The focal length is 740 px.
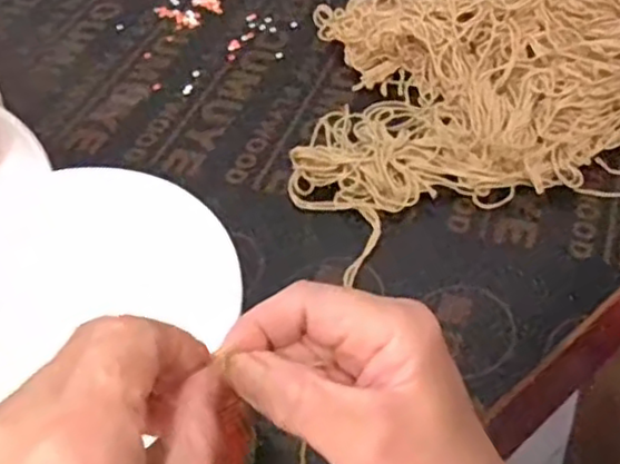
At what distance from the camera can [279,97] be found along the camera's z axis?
598 millimetres

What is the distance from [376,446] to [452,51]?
0.370 m

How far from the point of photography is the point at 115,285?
340mm

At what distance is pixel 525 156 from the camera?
496 mm

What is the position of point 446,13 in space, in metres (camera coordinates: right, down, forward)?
(0.108, -0.172, 0.560)

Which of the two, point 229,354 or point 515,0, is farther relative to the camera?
point 515,0

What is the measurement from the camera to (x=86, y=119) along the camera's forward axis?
1.997ft

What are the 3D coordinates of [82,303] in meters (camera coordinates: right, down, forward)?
(-0.093, 0.028, 0.338)

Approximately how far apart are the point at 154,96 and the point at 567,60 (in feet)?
1.072

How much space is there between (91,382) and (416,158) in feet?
1.075

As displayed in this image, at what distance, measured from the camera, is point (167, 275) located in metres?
0.337

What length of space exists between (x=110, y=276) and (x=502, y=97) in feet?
1.023

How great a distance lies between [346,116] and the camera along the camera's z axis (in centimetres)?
55.2

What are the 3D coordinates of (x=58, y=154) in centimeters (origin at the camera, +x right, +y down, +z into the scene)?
(-18.2, -6.1, 58.6)

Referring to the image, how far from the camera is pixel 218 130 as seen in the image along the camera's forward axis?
1.916ft

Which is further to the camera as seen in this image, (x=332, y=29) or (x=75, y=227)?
(x=332, y=29)

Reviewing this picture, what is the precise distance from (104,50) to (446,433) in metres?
0.512

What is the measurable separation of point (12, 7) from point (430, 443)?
62.0 cm

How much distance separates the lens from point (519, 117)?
1.657 feet

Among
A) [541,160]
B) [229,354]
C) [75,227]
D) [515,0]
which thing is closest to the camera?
[229,354]

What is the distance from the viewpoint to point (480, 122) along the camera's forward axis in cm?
52.3

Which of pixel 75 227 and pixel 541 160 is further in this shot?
pixel 541 160

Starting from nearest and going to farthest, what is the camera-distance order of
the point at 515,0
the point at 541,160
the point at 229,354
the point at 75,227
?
the point at 229,354
the point at 75,227
the point at 541,160
the point at 515,0
